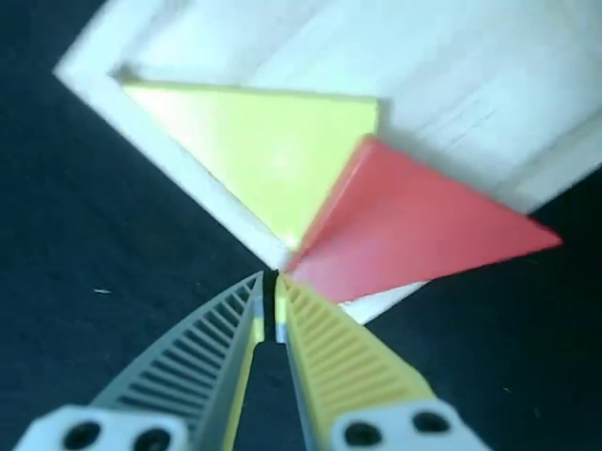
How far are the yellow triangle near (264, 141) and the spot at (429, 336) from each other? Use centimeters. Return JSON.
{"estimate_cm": 10.1}

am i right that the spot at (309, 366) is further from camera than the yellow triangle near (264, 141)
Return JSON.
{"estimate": false}

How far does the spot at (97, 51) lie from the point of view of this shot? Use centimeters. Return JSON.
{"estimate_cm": 11.6}

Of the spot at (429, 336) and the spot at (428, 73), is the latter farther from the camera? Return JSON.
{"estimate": false}

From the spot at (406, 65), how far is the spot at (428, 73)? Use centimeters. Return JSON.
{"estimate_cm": 0.7}

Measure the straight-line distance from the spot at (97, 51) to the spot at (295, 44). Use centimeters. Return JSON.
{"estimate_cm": 5.3}

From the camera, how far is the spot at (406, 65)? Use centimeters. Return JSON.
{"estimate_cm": 12.0}

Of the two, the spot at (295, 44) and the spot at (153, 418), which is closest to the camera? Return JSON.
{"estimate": "spot at (153, 418)"}

